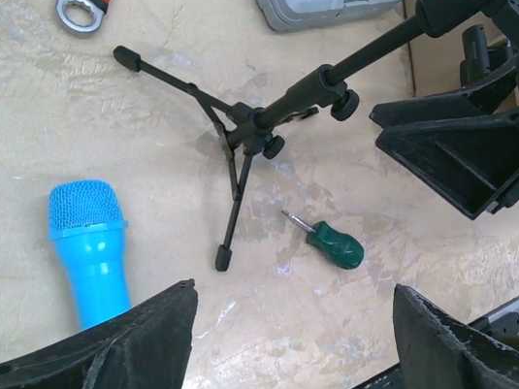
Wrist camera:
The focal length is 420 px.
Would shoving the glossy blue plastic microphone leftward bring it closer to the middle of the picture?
No
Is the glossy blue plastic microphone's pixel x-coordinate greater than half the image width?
No
